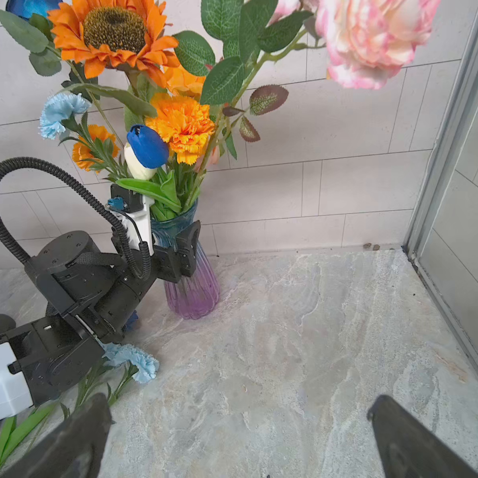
<question>To help a person at the camera spot the light blue carnation at (61,114), should I tell them it's left or right of the orange bloom at (183,124)?</question>
<answer>left</answer>
<question>If the light blue carnation at (61,114) were shoved straight away from the dark blue bud at (147,144), which way would it slide in the camera's view, left or right?</question>
<answer>left</answer>
<question>After giving the photo a quarter turn to the right, is the gripper below or above the vase at (193,294)?</question>
<answer>below</answer>
